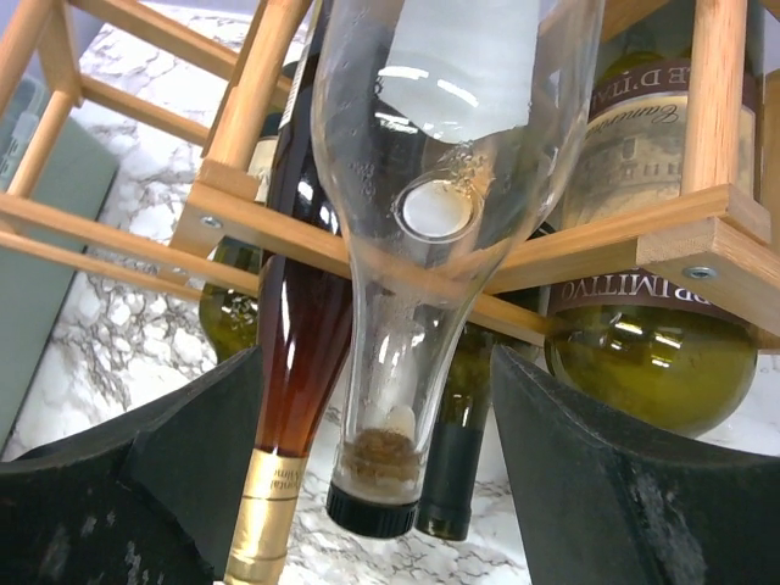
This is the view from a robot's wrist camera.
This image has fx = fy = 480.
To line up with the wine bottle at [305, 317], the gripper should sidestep left.
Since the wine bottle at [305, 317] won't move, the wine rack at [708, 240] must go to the left in the image to meet it.
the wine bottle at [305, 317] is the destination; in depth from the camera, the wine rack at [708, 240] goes farther
